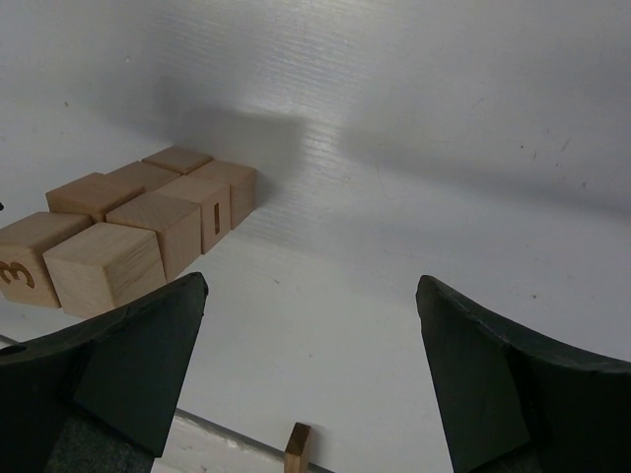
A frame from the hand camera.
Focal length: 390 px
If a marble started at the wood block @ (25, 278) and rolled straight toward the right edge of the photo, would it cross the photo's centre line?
yes
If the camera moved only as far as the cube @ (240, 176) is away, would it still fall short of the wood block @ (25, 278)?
no
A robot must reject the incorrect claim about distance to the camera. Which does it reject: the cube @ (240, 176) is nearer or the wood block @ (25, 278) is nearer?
the cube is nearer
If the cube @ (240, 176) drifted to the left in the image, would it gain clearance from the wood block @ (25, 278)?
no
